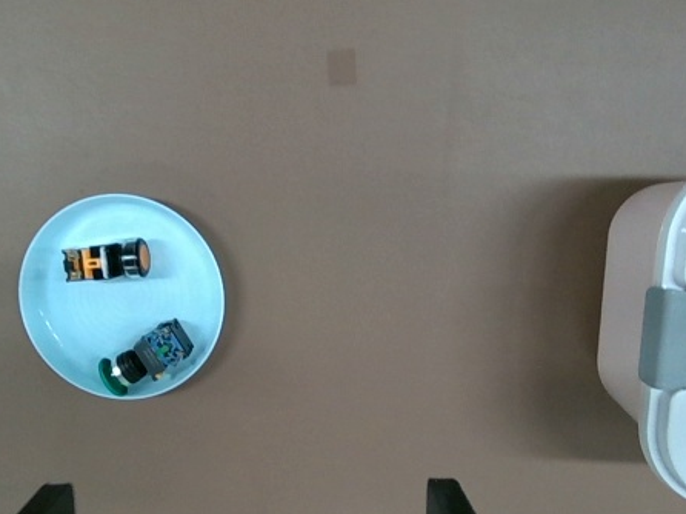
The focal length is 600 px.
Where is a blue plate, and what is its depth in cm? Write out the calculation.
Pixel: (80, 322)
Endpoints: (19, 297), (223, 297)
Size in the image = 223 − 19 = 204 px
Real size ≈ 18.6 cm
Depth = focal length × real size / size in the image = 600 × 18.6 / 204 = 54.7 cm
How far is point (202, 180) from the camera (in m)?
0.53
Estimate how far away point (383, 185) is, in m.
0.52
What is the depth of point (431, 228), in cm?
52.3
